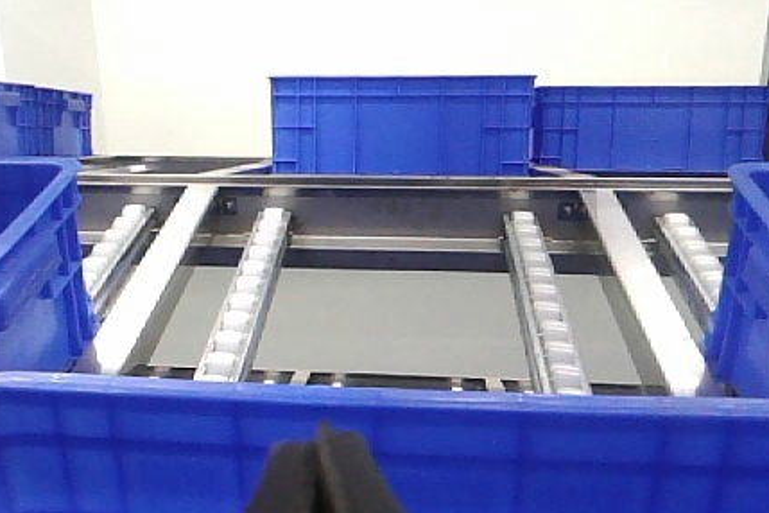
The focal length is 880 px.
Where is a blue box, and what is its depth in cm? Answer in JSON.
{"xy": [391, 126], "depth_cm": 145.7}
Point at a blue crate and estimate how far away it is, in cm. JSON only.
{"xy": [626, 130], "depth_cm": 173.6}
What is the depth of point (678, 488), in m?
0.430
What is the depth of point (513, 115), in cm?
143.3
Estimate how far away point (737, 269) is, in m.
0.674
